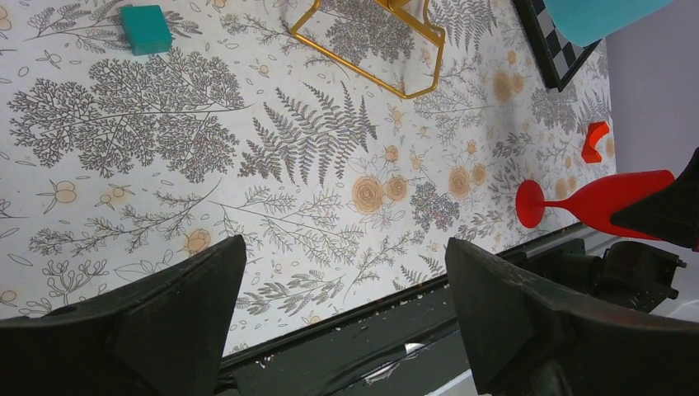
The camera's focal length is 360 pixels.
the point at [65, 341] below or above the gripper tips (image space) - below
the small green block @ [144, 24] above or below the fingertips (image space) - above
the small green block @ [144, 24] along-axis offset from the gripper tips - 172 mm
